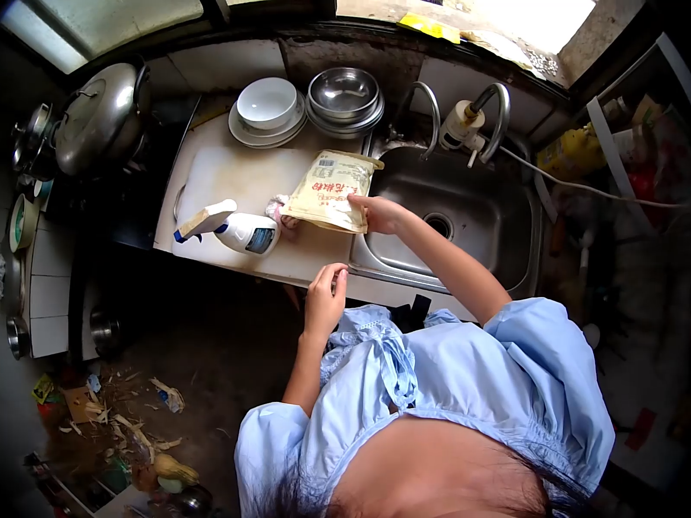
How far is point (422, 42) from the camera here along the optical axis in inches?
15.06

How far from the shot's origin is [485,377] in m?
0.195

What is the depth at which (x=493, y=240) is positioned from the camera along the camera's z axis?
29.70 inches

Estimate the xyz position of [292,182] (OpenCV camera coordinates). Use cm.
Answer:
(-11.7, -17.3, 57.1)

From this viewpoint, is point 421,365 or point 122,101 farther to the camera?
point 122,101

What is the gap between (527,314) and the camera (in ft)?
0.717

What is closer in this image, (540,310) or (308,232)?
(540,310)

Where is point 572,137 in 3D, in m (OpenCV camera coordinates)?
(0.533, -0.277, 0.395)

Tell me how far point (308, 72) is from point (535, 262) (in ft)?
2.484

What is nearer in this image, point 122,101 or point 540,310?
point 540,310

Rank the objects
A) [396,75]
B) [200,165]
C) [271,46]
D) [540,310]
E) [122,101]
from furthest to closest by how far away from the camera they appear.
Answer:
1. [200,165]
2. [396,75]
3. [271,46]
4. [122,101]
5. [540,310]

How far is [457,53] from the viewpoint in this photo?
1.264 ft

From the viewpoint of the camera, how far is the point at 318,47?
0.442 meters

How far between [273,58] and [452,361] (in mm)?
665

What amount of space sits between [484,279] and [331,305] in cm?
22.7

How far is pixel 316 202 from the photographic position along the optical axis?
48.4 centimetres

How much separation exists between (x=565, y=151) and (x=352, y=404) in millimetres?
686

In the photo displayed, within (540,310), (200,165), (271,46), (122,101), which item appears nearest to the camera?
(540,310)

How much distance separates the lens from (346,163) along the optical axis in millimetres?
523

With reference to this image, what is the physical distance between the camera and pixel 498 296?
332mm

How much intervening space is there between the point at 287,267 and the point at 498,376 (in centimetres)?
46.2

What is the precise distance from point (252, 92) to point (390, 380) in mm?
626

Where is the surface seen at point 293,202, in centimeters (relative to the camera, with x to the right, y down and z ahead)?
(-9.9, -10.8, 49.3)
